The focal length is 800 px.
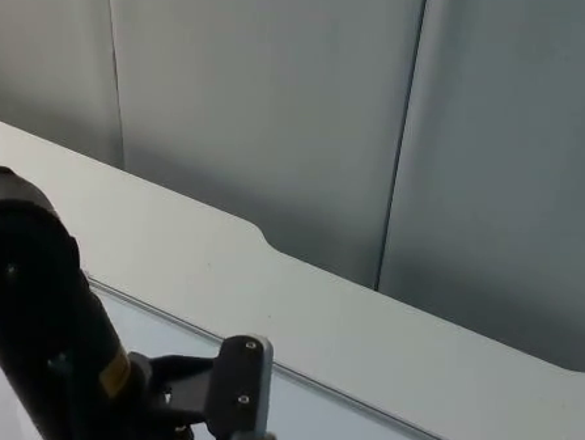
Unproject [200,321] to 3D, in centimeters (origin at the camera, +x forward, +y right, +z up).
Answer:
(79.3, -9.2, -10.2)

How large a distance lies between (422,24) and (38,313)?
1.724 ft

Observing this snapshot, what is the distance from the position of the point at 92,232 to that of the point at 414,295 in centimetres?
37.6

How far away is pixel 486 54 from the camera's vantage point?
0.733m

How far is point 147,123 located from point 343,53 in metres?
0.317

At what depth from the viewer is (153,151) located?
1042 millimetres

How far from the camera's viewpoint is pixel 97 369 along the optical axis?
0.356m

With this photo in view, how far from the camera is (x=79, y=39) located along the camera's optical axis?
100.9cm

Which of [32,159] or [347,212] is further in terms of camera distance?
[32,159]

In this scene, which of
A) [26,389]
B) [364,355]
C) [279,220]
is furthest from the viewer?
[279,220]

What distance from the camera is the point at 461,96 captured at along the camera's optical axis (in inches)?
30.19

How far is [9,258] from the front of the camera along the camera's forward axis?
0.319 meters

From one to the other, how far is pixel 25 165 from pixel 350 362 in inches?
20.12

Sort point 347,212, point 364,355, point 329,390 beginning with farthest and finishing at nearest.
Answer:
point 347,212 > point 364,355 > point 329,390

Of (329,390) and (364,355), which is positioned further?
(364,355)

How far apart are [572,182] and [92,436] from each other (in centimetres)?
53.7

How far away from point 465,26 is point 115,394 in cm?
50.0

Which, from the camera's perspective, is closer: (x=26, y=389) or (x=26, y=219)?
(x=26, y=219)

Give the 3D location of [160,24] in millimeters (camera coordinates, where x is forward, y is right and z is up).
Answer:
(923, -151, 222)

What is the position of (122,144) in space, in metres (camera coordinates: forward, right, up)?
(1.065, -0.227, 0.100)

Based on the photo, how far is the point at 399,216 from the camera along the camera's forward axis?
0.875 metres

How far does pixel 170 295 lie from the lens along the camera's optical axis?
2.703 feet

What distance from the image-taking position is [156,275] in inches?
33.41
